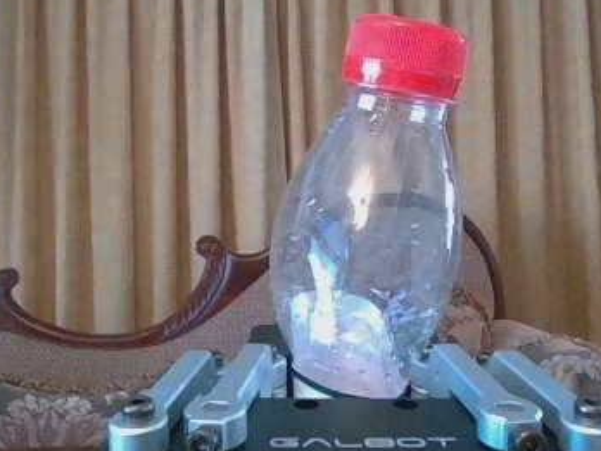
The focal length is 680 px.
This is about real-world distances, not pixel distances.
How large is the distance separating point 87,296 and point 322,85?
112.6 centimetres

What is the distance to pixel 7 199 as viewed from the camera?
236.5cm

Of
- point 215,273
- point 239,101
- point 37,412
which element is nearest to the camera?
point 37,412

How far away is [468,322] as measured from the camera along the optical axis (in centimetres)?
161.1

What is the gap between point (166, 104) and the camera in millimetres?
2374

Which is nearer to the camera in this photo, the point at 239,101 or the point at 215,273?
the point at 215,273

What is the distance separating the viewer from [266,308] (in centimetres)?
181.3

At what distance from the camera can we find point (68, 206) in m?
2.374

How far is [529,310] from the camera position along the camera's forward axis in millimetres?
2452

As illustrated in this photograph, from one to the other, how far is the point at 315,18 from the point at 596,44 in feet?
3.454

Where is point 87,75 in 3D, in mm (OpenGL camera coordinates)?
(-755, 535, -2375)

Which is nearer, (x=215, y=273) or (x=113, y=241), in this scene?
(x=215, y=273)

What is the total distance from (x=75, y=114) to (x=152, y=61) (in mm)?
333

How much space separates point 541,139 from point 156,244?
1440 millimetres

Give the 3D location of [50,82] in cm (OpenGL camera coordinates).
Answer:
(-88.0, 50.8, -236.6)

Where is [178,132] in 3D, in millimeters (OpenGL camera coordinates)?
(-431, 334, -2397)

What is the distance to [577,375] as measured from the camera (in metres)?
1.243

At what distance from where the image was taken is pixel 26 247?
7.750ft

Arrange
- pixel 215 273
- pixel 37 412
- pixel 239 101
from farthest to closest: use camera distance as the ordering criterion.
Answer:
pixel 239 101 → pixel 215 273 → pixel 37 412

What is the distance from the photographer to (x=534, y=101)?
8.016 ft

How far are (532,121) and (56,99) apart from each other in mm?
1714

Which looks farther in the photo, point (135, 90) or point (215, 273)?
point (135, 90)

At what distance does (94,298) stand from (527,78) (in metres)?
1.751
